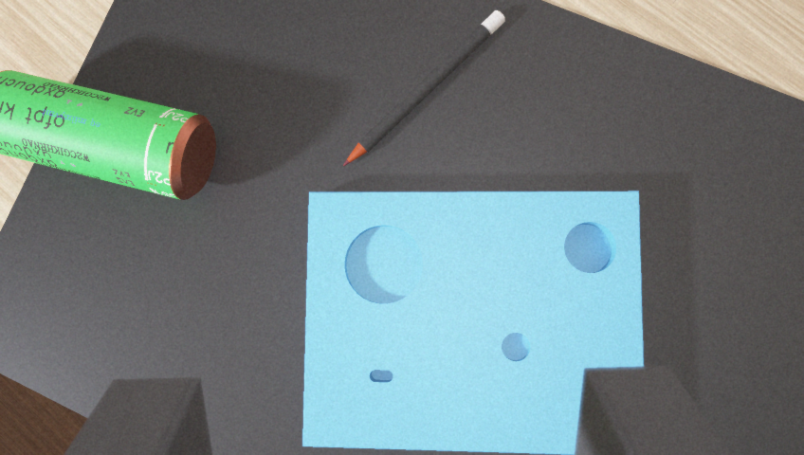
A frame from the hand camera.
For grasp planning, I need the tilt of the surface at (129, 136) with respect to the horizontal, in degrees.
1 degree

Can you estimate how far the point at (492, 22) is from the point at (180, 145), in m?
0.204 metres

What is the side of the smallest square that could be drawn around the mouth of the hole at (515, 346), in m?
0.017 metres

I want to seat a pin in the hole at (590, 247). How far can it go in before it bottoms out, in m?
0.014 metres

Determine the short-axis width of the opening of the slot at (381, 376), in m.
0.007 metres

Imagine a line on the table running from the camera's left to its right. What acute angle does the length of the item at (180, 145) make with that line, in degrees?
14 degrees

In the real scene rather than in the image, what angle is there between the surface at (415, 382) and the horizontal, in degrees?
0 degrees

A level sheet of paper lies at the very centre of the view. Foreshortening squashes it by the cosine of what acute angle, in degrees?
8 degrees

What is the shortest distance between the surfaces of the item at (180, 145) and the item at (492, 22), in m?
0.083 metres

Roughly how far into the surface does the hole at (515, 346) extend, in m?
0.007 metres

